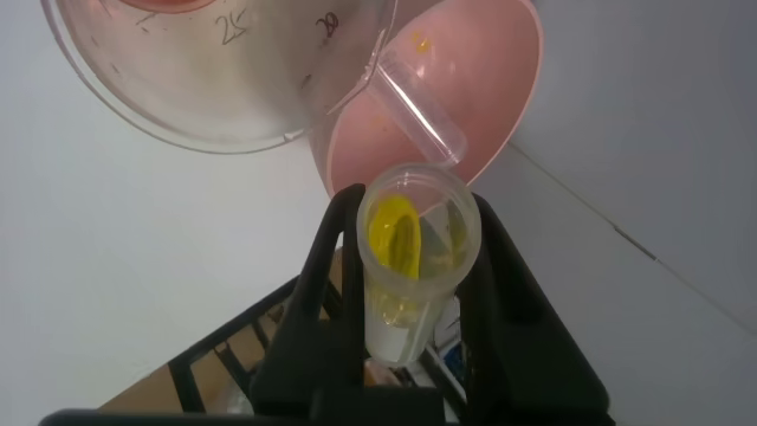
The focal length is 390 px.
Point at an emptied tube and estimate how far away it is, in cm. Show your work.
Position in the image: (416, 109)
Endpoints: (397, 126), (432, 97)
Span in the image = sqrt((432 - 397)**2 + (126 - 97)**2) = 45 px
Actual span ~ 3.1 cm
Distance from the camera = focal length * actual span / span in the image = 390 * 3.1 / 45 = 26.9 cm
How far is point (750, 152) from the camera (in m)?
0.22
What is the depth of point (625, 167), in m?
0.31
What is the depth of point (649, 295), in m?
0.35
